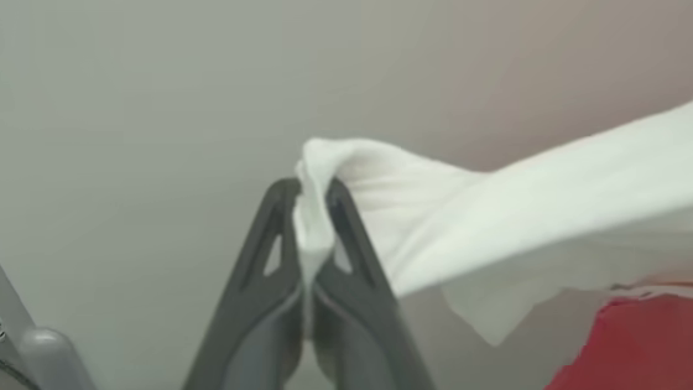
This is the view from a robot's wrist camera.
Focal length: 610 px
Is the spot at (248, 121) less than 30 in away from where the picture was taken?
[A] Yes
[B] No
A
Which is nearer to the camera, would you say: the spot at (175, 363) or the spot at (626, 91)?
[A] the spot at (626, 91)
[B] the spot at (175, 363)
A
From the camera, how far is the spot at (162, 3)?
[A] 16.4 in
[B] 11.1 in
B
If you stretched a string from the spot at (615, 45) straight to the spot at (626, 91), how long would it be?
[A] 1.8 in
[B] 1.2 in
B
i need the depth for the spot at (501, 22)
[A] 6.0 in
[B] 8.5 in
[C] 11.9 in
[D] 16.8 in
C
